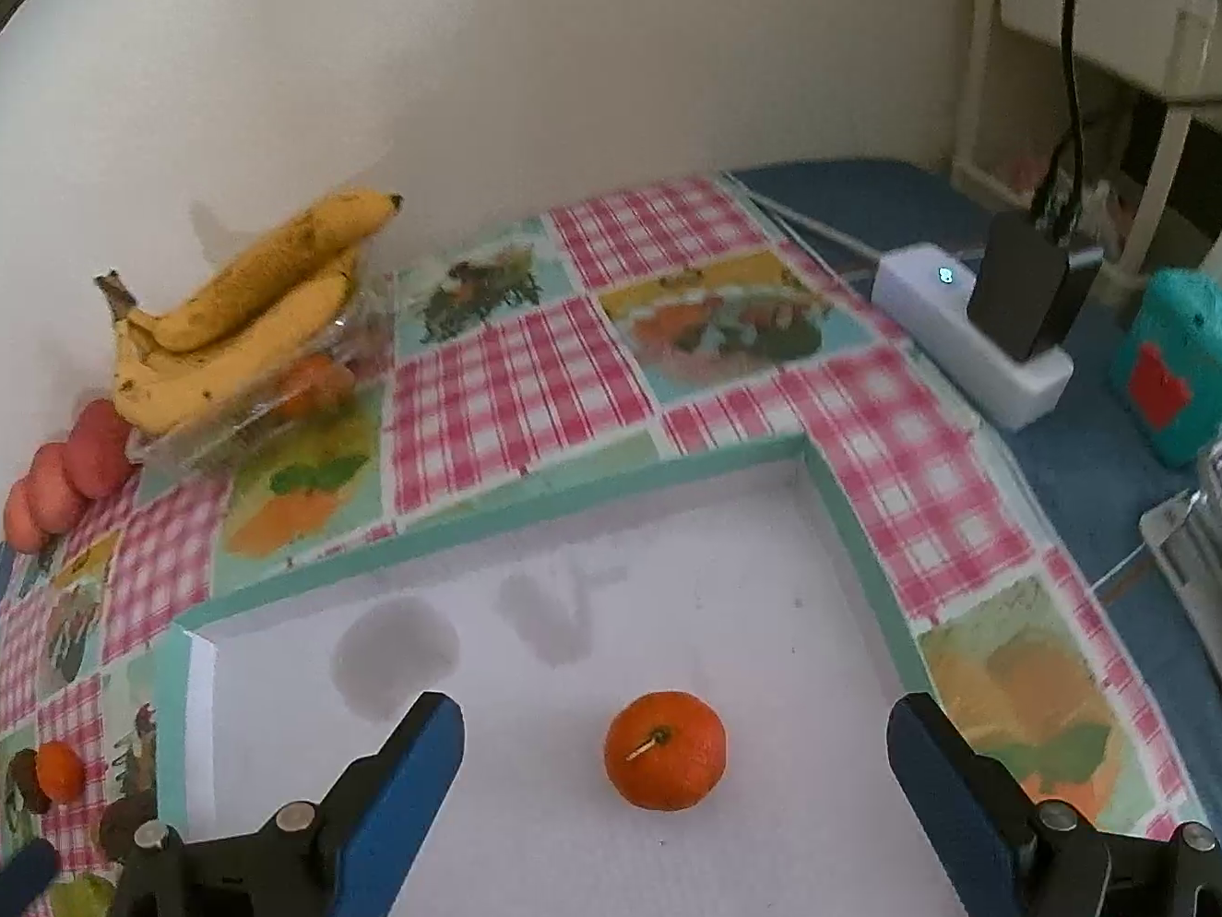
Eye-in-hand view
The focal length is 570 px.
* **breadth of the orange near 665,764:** 3.5 centimeters.
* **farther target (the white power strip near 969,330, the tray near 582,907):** The white power strip.
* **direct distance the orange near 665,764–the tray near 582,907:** 6.1 centimeters.
